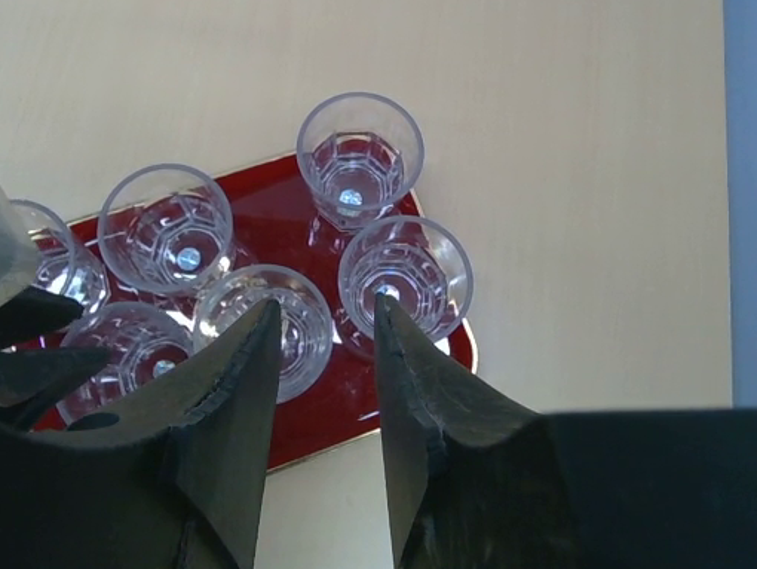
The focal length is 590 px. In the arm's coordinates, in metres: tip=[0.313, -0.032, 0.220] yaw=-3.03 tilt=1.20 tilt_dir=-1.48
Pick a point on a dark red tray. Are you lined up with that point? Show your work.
Dark red tray: at (279, 229)
Going straight down, the gripper lands at: (326, 379)
Error right in the picture ≈ -0.028 m
Error up in the picture ≈ 0.087 m
Picture right, in the arm's axes = (cos(yaw), sin(yaw)) = (cos(-3.03), sin(-3.03)) = (-0.994, -0.111)
Picture up, in the arm's axes = (-sin(yaw), cos(yaw)) = (0.111, -0.994)
Move = error right × picture right + error up × picture up = -0.028 × (-0.994, -0.111) + 0.087 × (0.111, -0.994) = (0.037, -0.083) m
Goal = tip + move = (0.313, -0.032) + (0.037, -0.083) = (0.350, -0.115) m
Distance to move = √(0.037² + (-0.083)²) = 0.091 m
Lined up (within 0.02 m)? 0.091 ≥ 0.02, so no
